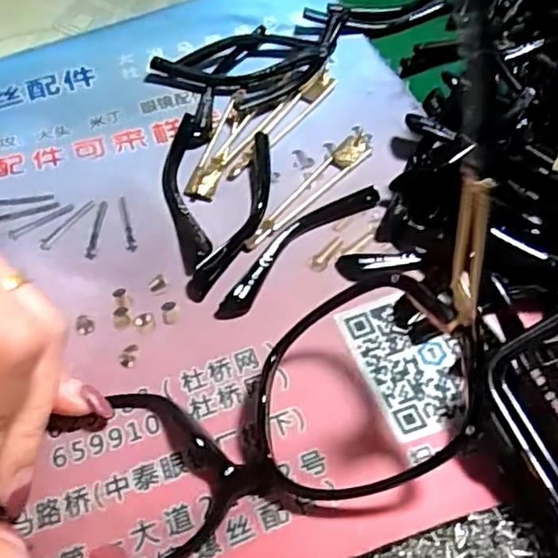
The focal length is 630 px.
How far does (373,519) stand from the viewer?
0.561 ft

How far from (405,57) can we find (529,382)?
168 millimetres

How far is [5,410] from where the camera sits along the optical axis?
15.9 centimetres

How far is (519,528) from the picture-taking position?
0.171 meters

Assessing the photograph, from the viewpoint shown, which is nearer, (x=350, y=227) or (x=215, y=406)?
(x=215, y=406)

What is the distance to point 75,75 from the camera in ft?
0.893

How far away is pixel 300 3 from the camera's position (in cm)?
29.6

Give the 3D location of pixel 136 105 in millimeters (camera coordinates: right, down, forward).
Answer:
(-60, -73, 264)

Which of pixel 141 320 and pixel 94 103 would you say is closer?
pixel 141 320

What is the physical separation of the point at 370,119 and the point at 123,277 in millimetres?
120

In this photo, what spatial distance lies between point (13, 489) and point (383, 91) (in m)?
0.206

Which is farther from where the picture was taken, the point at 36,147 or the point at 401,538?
the point at 36,147

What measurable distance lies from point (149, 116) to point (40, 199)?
0.059 metres

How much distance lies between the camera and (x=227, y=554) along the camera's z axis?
0.173 m

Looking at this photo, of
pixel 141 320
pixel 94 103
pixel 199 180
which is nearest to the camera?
pixel 141 320

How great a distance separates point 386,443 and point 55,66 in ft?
0.695

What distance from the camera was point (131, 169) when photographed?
0.245 meters

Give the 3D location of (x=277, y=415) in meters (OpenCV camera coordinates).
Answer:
(-0.001, 0.043, 0.195)

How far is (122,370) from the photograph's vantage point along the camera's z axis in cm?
20.5

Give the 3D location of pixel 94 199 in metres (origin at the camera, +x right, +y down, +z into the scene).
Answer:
(-0.069, -0.030, 0.234)

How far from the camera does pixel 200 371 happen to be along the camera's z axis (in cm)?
20.4

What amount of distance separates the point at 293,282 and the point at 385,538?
9.1 centimetres

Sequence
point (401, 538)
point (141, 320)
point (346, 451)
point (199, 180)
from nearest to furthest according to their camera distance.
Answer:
1. point (401, 538)
2. point (346, 451)
3. point (141, 320)
4. point (199, 180)
